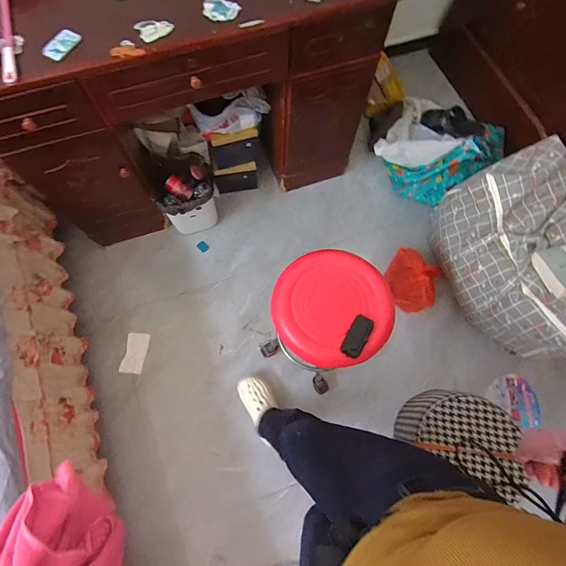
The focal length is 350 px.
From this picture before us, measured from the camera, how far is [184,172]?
1.340 meters

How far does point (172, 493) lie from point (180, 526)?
0.108 m

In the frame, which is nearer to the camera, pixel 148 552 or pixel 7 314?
pixel 7 314

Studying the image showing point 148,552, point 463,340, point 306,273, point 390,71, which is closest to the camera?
point 306,273

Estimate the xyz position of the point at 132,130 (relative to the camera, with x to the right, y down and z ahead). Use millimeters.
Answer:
(-575, -584, 1330)

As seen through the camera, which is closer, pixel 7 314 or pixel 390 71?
pixel 7 314

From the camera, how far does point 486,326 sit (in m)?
1.224

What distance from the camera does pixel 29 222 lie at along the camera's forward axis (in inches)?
47.09

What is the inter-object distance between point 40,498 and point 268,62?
3.533 ft

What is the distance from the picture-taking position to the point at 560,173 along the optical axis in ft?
3.631

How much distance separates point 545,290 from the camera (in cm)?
107.8

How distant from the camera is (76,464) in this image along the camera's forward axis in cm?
101.3

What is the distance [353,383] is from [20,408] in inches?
40.22

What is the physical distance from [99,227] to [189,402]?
0.716 metres

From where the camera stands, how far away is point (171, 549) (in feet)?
3.841

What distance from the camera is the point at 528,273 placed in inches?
43.10

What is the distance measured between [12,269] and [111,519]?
34.75 inches

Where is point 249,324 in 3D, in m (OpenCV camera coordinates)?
(-0.132, 0.164, 1.381)

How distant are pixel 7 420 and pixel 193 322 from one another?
2.128 feet

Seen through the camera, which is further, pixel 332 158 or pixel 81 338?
pixel 332 158

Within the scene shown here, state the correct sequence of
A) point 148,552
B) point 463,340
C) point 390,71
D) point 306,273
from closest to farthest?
point 306,273
point 148,552
point 463,340
point 390,71

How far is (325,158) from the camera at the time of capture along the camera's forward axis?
1458 mm

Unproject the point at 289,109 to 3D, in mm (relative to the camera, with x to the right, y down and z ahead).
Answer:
(22, -561, 1128)
